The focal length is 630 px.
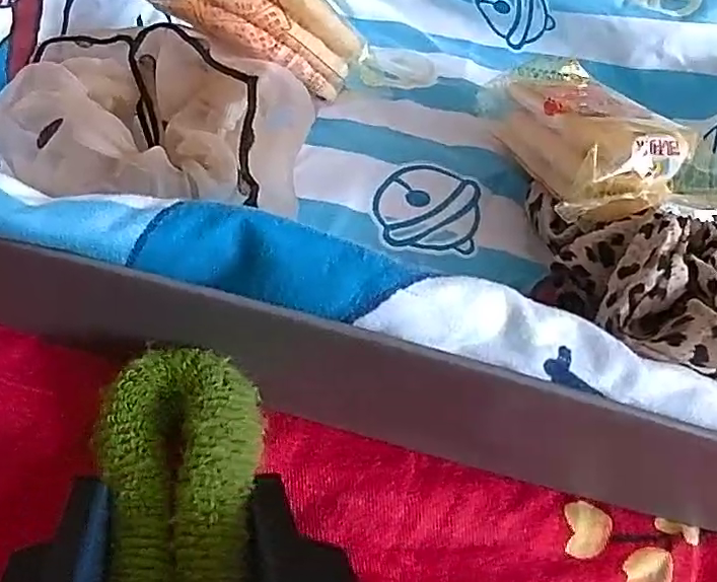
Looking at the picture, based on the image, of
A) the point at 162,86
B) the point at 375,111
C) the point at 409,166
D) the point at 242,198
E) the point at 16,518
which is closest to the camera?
the point at 16,518

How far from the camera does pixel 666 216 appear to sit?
138mm

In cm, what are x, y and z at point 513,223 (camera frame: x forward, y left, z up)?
(18.9, -4.9, 2.1)

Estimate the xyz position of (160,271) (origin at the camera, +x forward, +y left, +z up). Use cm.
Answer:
(11.7, 3.8, 0.4)

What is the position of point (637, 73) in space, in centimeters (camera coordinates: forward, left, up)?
(24.9, -13.1, 9.5)

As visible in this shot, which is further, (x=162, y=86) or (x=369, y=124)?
(x=369, y=124)

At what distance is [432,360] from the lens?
115 mm

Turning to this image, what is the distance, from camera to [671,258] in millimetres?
132

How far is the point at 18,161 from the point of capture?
13.7 cm

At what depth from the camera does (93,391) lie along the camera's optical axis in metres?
0.135

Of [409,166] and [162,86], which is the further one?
[409,166]

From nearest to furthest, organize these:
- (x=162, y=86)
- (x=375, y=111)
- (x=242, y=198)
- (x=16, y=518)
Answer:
(x=16, y=518) < (x=242, y=198) < (x=162, y=86) < (x=375, y=111)

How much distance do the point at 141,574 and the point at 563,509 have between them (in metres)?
0.093

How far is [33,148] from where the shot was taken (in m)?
0.137

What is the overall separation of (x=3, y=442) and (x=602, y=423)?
13.1cm

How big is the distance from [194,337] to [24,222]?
43mm

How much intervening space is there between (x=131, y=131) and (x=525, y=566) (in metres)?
0.141

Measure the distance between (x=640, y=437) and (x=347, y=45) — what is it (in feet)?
0.461

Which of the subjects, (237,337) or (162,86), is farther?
(162,86)

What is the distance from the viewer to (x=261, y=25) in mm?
155

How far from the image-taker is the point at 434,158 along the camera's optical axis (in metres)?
0.205

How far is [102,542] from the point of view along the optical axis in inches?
3.61

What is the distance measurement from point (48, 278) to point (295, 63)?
95 mm
